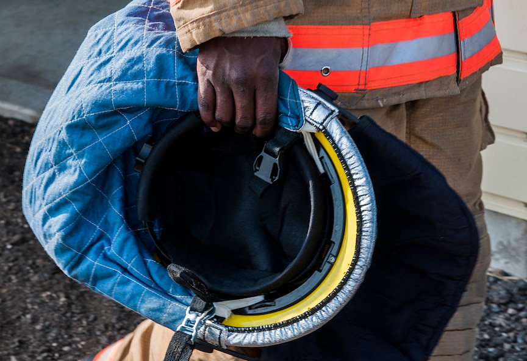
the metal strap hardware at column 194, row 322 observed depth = 108 cm.
